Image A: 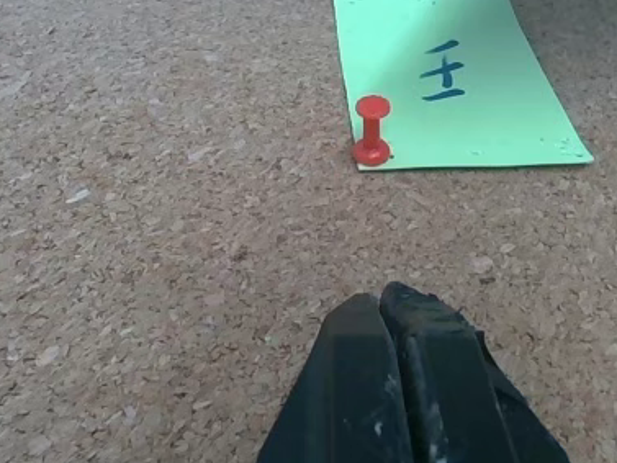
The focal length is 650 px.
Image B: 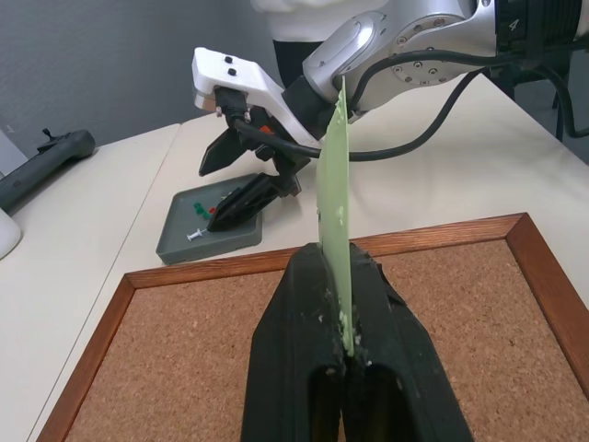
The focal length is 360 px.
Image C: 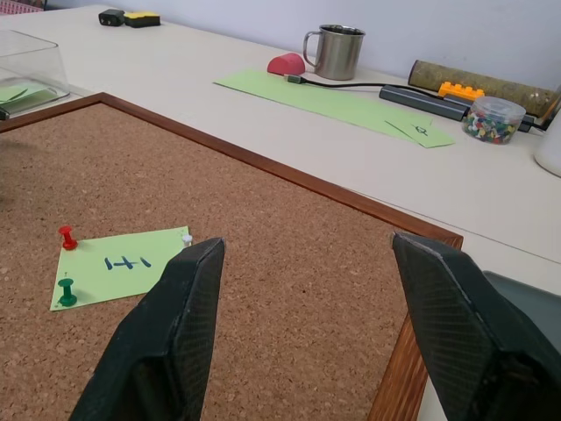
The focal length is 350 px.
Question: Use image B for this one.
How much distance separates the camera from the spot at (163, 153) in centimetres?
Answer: 52.5 cm

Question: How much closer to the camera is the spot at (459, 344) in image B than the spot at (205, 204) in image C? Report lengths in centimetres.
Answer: 7.5 cm

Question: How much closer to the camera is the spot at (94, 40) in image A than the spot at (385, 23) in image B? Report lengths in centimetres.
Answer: 6.8 cm

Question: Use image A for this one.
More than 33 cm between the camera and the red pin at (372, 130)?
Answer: no

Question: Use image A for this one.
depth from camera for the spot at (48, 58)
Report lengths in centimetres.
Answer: 16.2 cm

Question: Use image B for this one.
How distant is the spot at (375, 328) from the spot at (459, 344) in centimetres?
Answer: 14.3 cm

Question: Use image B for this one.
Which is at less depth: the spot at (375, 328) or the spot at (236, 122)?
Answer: the spot at (375, 328)

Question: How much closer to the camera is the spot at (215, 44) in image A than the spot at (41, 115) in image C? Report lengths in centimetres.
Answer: 17.1 cm

